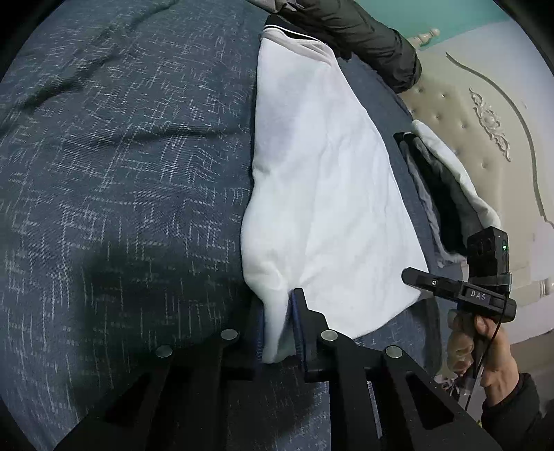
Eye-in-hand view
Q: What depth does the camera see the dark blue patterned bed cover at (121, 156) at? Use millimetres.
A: 89 mm
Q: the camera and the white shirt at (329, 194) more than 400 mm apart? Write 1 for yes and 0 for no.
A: 0
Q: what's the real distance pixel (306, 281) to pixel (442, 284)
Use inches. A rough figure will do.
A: 7 in
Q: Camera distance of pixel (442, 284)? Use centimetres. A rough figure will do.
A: 20 cm
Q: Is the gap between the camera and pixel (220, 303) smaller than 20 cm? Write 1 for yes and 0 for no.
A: 1
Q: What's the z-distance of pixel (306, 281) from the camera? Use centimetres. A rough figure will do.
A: 13 cm
